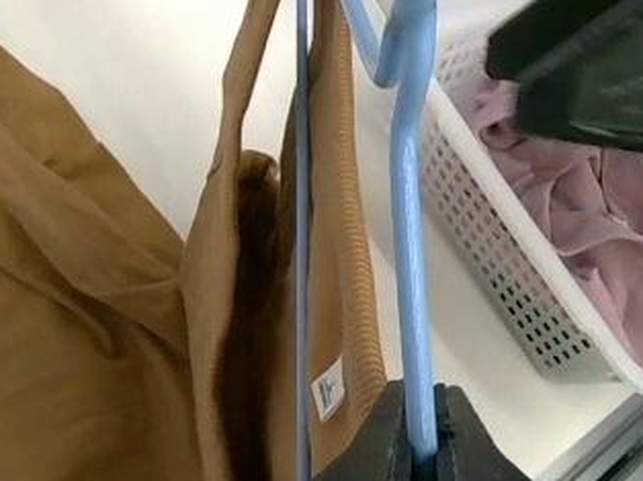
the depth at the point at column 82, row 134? Somewhere near 0.476 meters.
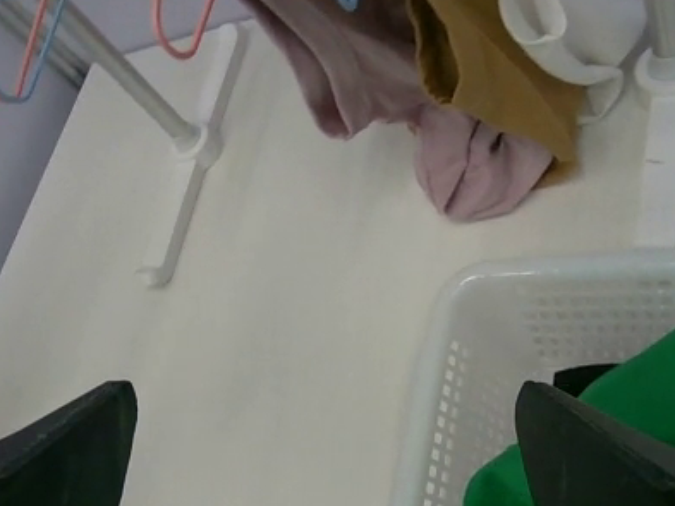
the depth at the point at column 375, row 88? Somewhere near 0.525 meters.
